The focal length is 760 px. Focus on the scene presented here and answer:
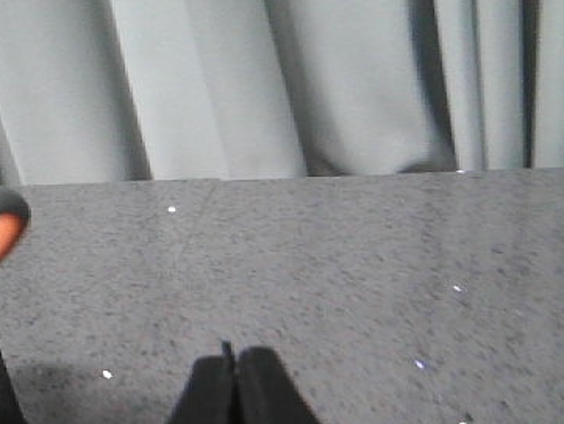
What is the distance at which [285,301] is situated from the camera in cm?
45.7

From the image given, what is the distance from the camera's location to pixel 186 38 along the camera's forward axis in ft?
1.84

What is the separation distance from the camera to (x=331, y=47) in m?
0.59

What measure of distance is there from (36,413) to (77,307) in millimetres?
93

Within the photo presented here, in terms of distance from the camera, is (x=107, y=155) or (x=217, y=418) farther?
(x=107, y=155)

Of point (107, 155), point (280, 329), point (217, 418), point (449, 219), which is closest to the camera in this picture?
point (217, 418)

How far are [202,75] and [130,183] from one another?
111mm

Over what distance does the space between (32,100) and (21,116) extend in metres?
0.02

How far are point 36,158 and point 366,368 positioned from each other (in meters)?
0.37

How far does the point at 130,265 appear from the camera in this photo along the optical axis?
20.12 inches

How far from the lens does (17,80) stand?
0.60 metres

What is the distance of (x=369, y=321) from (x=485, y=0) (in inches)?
9.56

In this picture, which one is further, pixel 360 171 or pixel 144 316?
pixel 360 171

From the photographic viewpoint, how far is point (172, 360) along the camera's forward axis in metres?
0.42

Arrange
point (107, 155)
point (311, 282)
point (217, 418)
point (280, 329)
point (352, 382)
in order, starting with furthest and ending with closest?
point (107, 155) > point (311, 282) > point (280, 329) > point (352, 382) > point (217, 418)

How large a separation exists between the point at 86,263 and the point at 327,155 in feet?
0.73

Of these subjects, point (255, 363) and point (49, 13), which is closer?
point (255, 363)

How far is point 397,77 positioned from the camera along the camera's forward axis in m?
0.59

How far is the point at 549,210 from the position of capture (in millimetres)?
512

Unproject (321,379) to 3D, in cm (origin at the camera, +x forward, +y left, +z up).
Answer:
(39.4, -2.0, -8.5)

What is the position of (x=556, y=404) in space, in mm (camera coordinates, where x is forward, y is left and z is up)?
(364, -126, -88)

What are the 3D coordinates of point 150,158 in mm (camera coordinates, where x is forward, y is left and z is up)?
(637, 110, 45)

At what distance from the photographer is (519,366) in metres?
0.39
